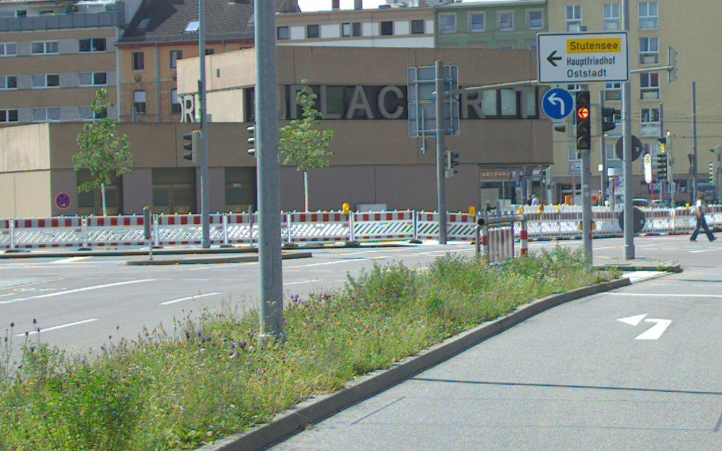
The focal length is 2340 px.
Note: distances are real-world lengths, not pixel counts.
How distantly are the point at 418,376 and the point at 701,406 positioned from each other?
3035 mm

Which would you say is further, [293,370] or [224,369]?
[293,370]

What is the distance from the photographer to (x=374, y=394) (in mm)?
17510

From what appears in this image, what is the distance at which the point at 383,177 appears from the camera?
262 feet

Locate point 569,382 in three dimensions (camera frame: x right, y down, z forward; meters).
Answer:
(1.73, 1.29, 19.29)

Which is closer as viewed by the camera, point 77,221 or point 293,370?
point 293,370

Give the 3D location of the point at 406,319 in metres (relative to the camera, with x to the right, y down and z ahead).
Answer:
(0.41, 0.85, 21.31)

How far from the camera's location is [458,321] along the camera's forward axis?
24.3 m

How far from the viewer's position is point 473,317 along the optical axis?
2540 centimetres

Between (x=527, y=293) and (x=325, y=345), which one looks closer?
(x=325, y=345)

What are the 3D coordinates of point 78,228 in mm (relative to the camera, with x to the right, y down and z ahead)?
(-8573, 101, 71322)

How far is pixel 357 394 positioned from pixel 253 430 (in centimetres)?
299

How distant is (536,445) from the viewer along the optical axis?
48.0ft

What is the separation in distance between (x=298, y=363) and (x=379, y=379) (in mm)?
779

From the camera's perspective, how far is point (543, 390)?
18353mm

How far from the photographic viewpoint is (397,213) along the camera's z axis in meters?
79.9

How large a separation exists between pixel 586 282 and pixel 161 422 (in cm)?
2273

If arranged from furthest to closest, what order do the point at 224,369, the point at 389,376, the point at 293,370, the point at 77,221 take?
the point at 77,221 → the point at 389,376 → the point at 293,370 → the point at 224,369

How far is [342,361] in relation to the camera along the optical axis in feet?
58.4

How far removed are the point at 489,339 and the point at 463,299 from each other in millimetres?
2320

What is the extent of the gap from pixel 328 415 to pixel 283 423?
113cm

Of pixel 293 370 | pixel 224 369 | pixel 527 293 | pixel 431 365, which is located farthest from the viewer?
pixel 527 293

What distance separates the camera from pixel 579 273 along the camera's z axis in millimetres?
34674
